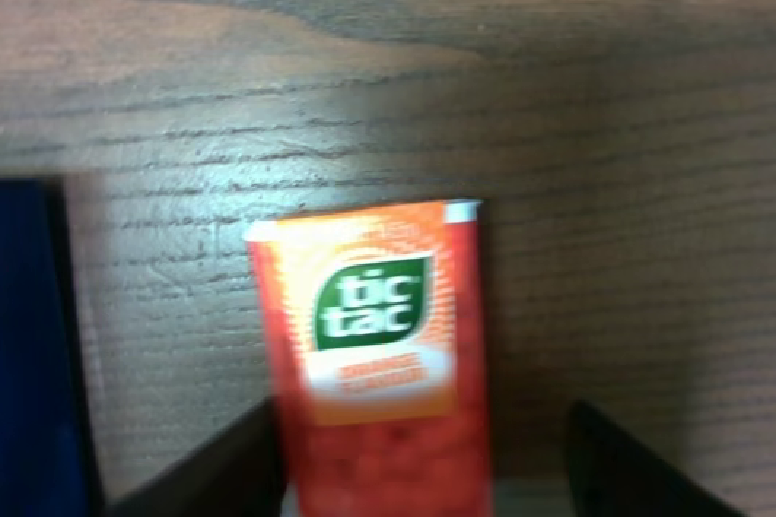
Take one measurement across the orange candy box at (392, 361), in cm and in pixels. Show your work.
Real size ~ 3.7 cm
Endpoints: (271, 367), (483, 357)
Apparent size = sqrt((483 - 271)**2 + (367 - 357)**2) = 212 px
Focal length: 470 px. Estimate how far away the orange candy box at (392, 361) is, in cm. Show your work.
Depth = focal length * real size / apparent size = 470 * 3.7 / 212 = 8.2 cm
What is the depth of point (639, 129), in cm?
9.1
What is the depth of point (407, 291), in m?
0.078
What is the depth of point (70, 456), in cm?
9.4
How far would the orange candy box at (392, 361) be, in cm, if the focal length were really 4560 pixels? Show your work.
Depth = focal length * real size / apparent size = 4560 * 3.7 / 212 = 79.6 cm
